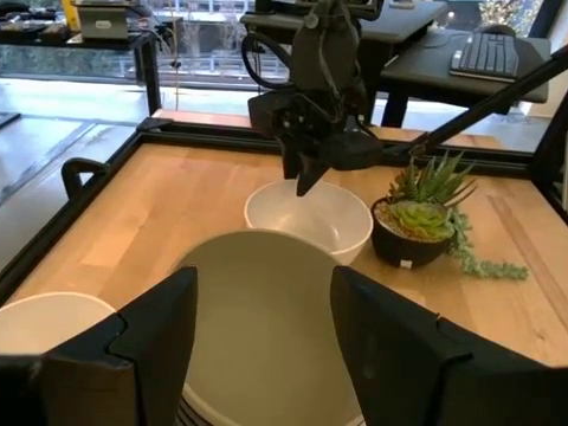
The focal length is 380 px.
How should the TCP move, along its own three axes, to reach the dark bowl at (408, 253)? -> right 7.9 inches, down 5.6 inches and forward 12.7 inches
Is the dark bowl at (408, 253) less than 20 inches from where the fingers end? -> yes
